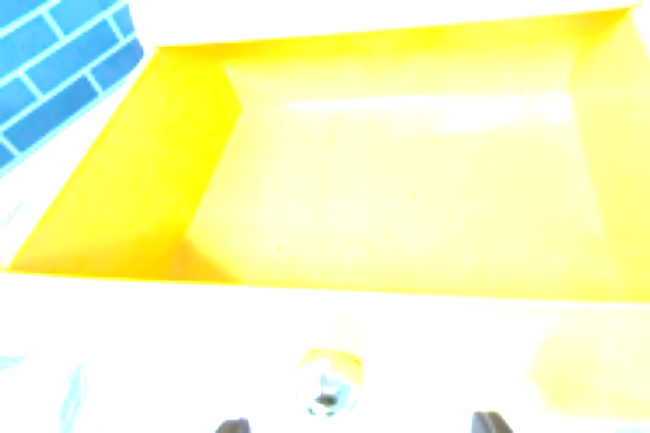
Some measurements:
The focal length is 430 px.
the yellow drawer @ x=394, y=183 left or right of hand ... right
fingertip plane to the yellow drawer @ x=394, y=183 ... 0.14 m
